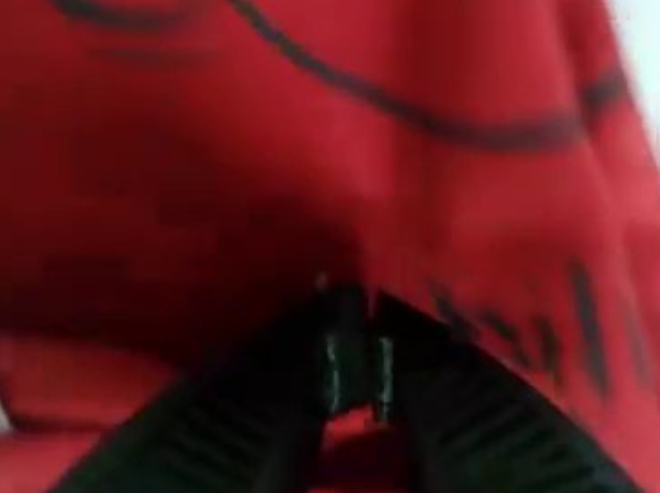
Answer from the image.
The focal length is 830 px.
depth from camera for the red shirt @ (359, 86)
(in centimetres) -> 13.0 centimetres
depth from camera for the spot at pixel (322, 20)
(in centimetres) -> 12.6 centimetres
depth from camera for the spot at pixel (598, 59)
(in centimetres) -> 12.5 centimetres
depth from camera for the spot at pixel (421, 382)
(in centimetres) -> 11.1 centimetres
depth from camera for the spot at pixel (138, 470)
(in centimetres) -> 9.4 centimetres
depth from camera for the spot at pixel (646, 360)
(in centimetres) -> 14.5 centimetres
